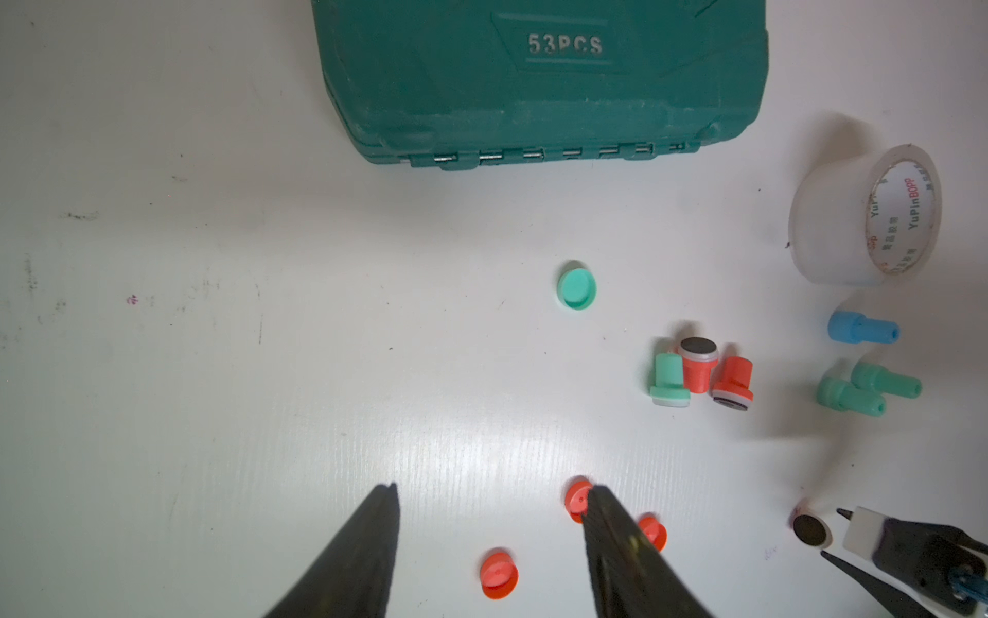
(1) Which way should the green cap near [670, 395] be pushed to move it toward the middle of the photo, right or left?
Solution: left
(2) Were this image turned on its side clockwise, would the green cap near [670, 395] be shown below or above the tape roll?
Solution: above
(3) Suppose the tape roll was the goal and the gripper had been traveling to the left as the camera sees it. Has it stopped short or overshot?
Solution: overshot
